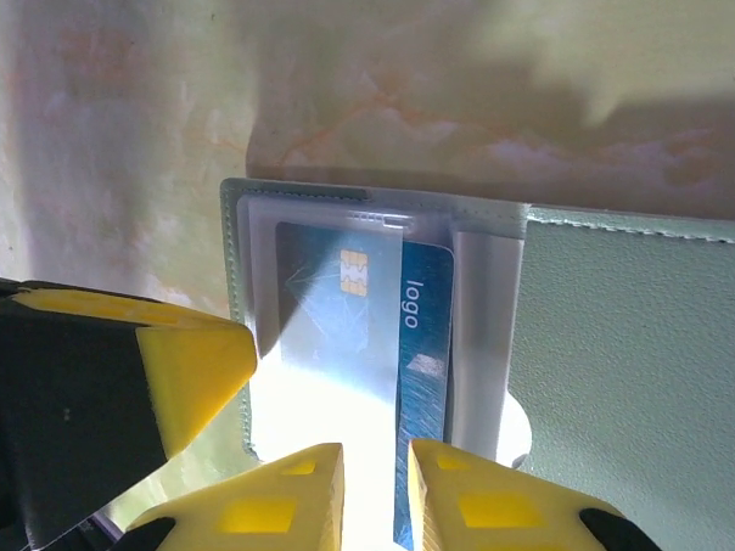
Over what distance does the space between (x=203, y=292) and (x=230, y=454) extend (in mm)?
73

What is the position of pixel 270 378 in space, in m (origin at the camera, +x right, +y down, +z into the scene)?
(-0.032, 0.034, 0.157)

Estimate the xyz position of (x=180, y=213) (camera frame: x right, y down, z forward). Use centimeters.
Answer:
(-7.3, -2.4, 18.5)

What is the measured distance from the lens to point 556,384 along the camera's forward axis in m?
0.098

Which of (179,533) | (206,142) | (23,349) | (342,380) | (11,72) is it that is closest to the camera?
(179,533)

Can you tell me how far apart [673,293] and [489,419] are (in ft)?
0.158

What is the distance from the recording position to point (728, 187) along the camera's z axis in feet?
0.265

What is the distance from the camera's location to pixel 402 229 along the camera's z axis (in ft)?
0.361

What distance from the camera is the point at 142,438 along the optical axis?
0.385 ft

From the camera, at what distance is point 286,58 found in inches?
5.30

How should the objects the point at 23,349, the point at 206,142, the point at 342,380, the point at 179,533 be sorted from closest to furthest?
1. the point at 179,533
2. the point at 23,349
3. the point at 342,380
4. the point at 206,142

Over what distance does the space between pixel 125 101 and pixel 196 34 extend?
55mm

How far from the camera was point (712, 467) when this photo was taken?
0.084 m

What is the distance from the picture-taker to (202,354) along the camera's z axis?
129 millimetres

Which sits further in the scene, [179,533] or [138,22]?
[138,22]

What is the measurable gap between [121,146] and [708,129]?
0.677ft

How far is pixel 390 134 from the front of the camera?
4.71 inches

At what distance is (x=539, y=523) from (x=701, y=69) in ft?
0.254

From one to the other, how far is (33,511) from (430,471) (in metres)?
0.097

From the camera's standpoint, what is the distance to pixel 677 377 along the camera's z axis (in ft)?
0.277

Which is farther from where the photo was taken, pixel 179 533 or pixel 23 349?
pixel 23 349

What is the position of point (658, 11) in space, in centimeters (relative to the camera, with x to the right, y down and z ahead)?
(5.0, -4.6, 8.1)

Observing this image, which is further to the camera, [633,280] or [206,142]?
[206,142]
